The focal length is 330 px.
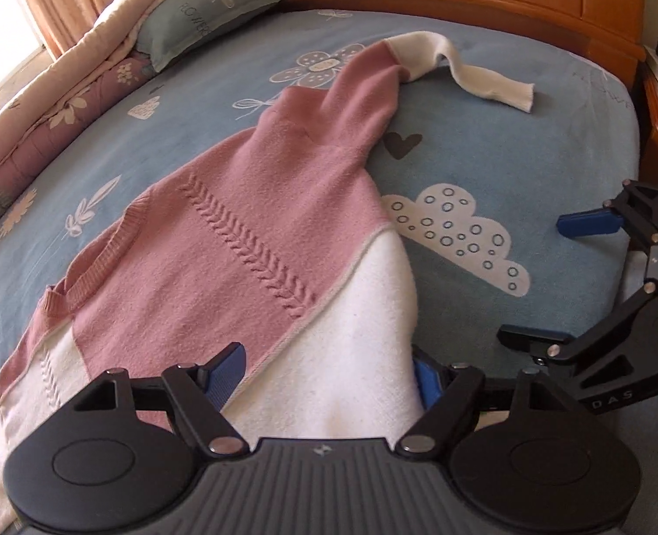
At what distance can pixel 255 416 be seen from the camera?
172 millimetres

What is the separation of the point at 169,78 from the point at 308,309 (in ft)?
2.308

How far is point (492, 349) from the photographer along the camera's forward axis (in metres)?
0.174

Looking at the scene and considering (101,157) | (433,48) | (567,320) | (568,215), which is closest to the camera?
(567,320)

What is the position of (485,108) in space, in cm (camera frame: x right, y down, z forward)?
(16.8, -17.0, 29.0)

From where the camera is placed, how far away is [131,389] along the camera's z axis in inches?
3.04

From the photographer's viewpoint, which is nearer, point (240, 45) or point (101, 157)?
point (101, 157)

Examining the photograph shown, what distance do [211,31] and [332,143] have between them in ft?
2.141

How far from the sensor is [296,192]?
260 mm

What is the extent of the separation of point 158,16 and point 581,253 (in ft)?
3.171

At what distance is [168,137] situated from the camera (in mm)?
403

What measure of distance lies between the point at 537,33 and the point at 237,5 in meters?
0.702

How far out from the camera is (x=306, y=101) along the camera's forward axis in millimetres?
308

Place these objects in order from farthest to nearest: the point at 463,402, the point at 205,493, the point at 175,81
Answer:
the point at 175,81, the point at 463,402, the point at 205,493

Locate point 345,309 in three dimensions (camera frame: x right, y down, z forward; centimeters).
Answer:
(1.0, 2.5, 19.6)

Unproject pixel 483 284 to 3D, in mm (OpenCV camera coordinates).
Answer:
(102, 11, 198)

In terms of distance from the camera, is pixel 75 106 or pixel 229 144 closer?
pixel 229 144

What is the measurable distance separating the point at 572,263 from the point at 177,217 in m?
0.331

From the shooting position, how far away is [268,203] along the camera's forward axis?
26.1 centimetres

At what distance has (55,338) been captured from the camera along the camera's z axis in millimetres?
239

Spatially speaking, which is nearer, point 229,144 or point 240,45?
point 229,144

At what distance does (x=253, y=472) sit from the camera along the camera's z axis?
0.051 meters

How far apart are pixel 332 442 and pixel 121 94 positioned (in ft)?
3.031
